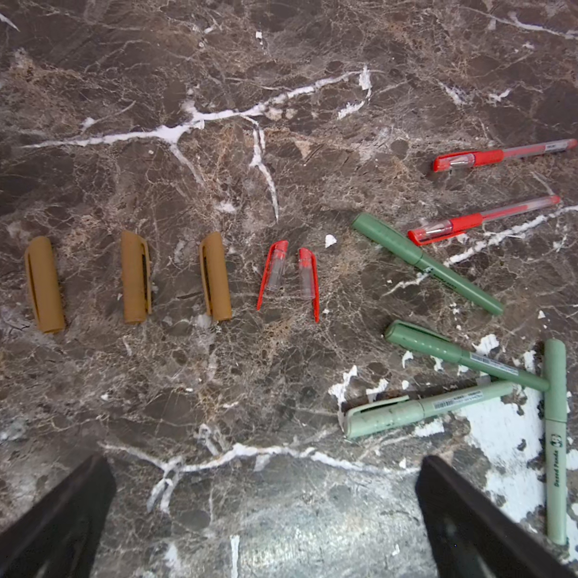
the mid green pen at (381, 233) forward distance from tips along the approach axis: 17.6 centimetres.
required lateral move for the mid green pen at (381, 233): Right.
Cam view up-or-down from the tool axis for the mid green pen at (381, 233): Up.
